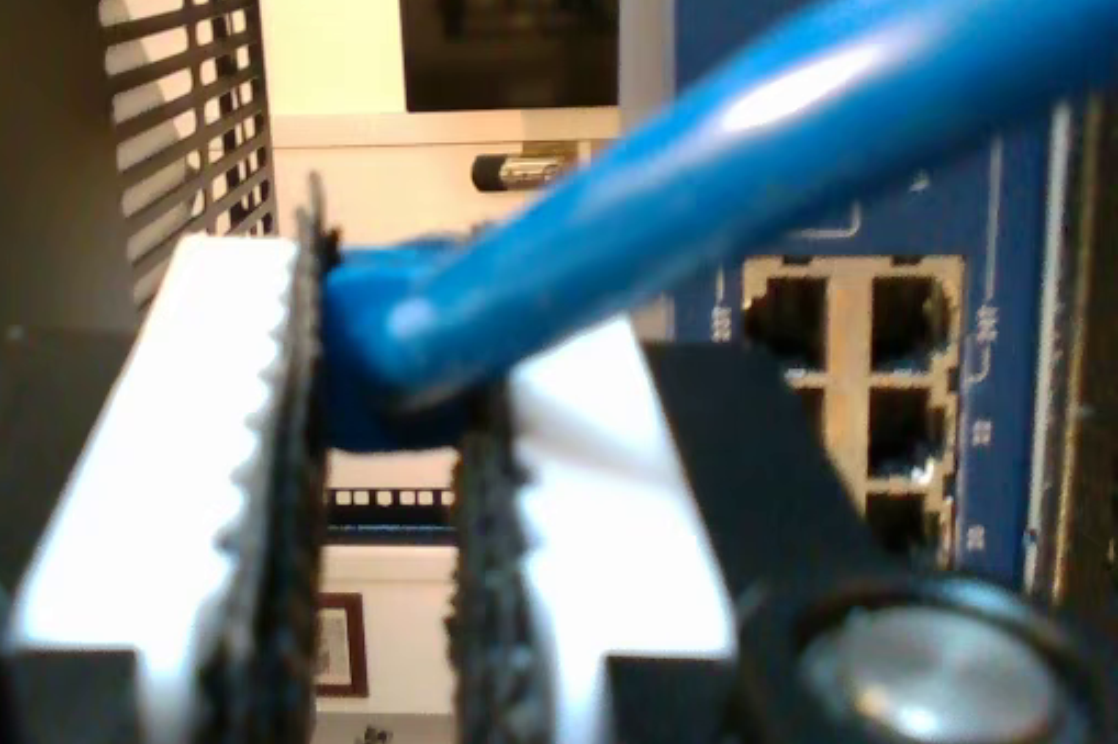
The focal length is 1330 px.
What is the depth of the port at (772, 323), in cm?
16.4
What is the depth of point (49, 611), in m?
0.066
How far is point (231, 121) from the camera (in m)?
0.519
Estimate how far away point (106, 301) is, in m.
0.400
